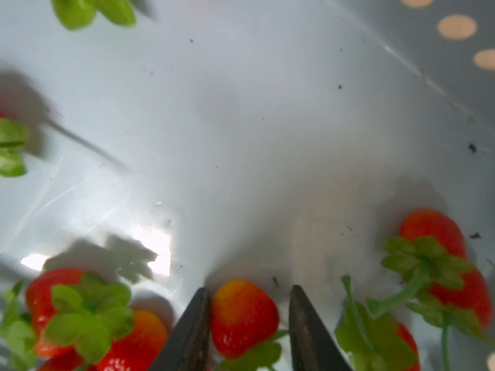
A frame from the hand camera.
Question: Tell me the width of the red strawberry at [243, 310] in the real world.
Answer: 2.4 centimeters wide.

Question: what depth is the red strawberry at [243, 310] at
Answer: Close to 8.4 centimeters.

